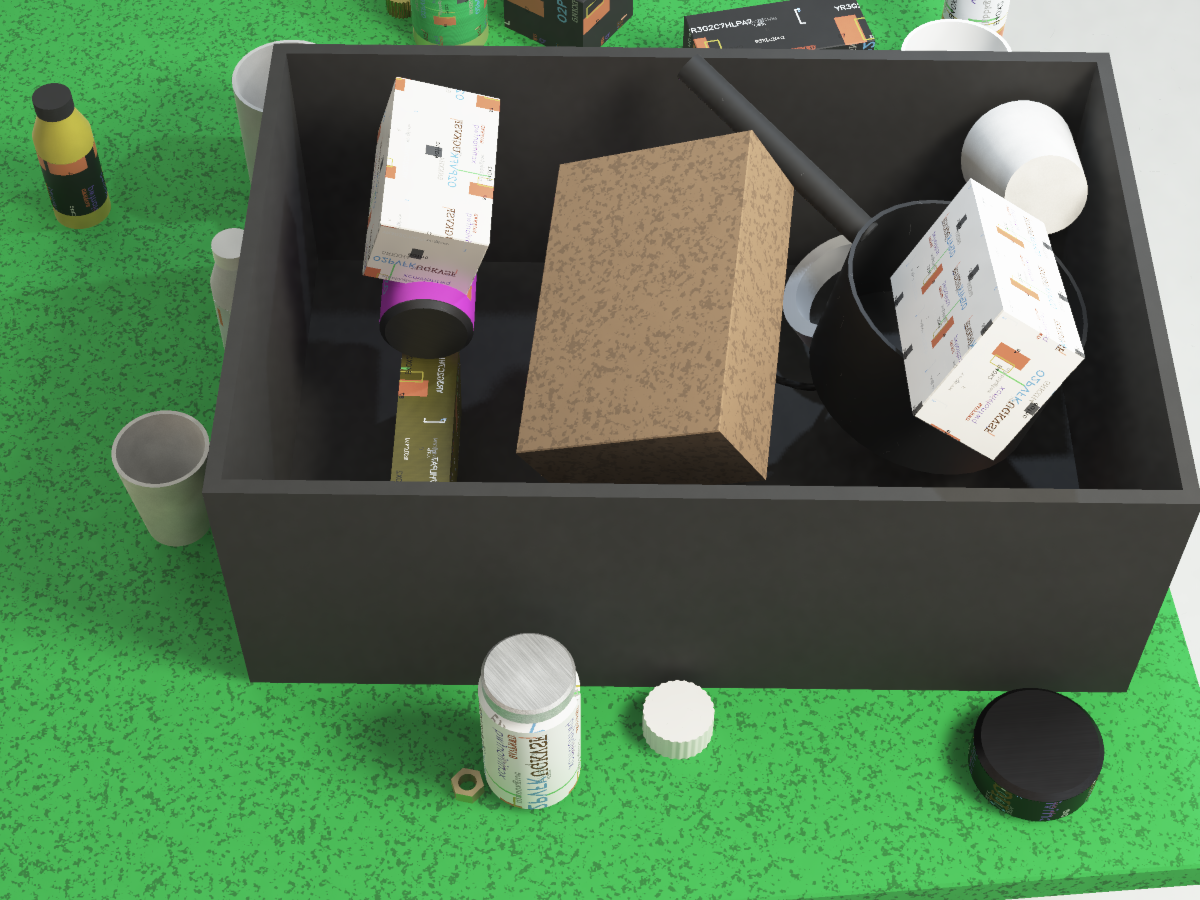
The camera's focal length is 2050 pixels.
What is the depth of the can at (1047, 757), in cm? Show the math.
Actual span ≈ 8.3 cm
Edges: (973, 733), (1098, 775)
Span in pixels = √((1098 − 973)² + (775 − 733)²) = 132 px
Distance from the camera = focal length × actual span ÷ span in pixels = 2050 × 8.3 ÷ 132 = 128.9 cm
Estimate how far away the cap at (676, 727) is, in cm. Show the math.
Actual span ≈ 5.2 cm
Edges: (674, 758), (681, 681)
Span in pixels = √((681 − 674)² + (758 − 681)²) = 77 px
Distance from the camera = focal length × actual span ÷ span in pixels = 2050 × 5.2 ÷ 77 = 138.4 cm
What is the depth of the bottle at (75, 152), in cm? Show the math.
Actual span ≈ 4.4 cm
Edges: (40, 163), (95, 147)
Span in pixels = √((95 − 40)² + (163 − 147)²) = 57 px
Distance from the camera = focal length × actual span ÷ span in pixels = 2050 × 4.4 ÷ 57 = 158.2 cm
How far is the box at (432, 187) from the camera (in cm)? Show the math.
Actual span ≈ 13.7 cm
Edges: (422, 281), (444, 87)
Span in pixels = √((444 − 422)² + (281 − 87)²) = 195 px
Distance from the camera = focal length × actual span ÷ span in pixels = 2050 × 13.7 ÷ 195 = 144.0 cm
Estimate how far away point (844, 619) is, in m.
1.332
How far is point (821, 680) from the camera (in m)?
1.393
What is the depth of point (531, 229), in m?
1.607
